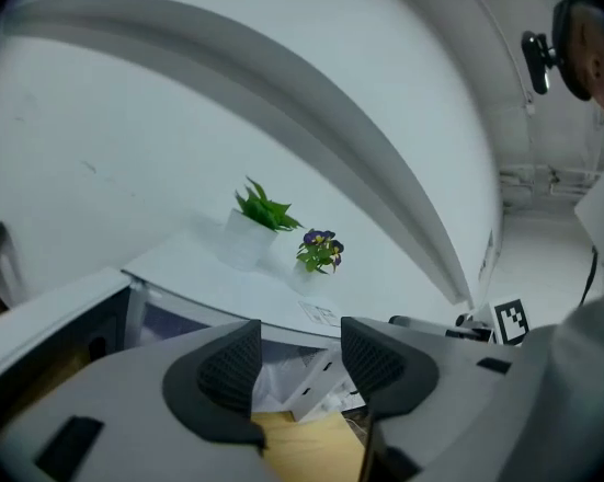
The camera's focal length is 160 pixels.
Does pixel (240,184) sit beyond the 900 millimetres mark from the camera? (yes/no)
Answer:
no
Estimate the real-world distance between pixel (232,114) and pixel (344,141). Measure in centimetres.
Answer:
roughly 37.5 centimetres
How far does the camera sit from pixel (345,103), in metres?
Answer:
0.362 metres or so.
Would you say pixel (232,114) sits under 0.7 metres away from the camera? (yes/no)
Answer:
yes
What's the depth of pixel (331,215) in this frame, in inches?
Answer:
Maybe 22.3 inches.
